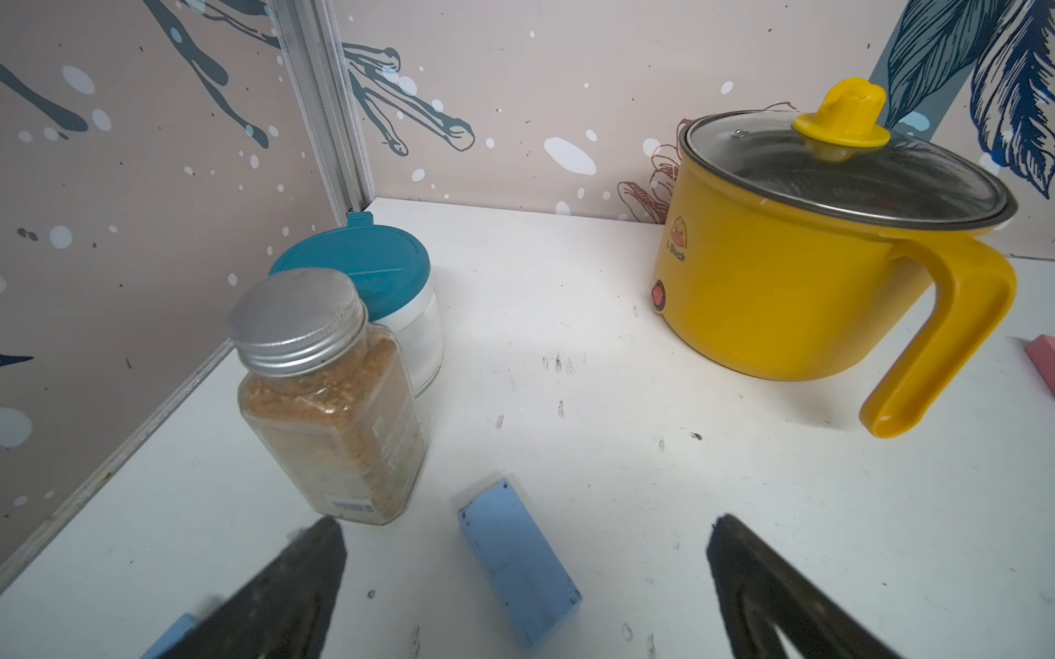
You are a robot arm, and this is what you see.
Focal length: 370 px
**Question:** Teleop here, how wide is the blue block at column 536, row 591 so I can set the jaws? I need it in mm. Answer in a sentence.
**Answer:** It measures about 29 millimetres.

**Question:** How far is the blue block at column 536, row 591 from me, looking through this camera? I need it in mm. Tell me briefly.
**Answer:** 156 millimetres.

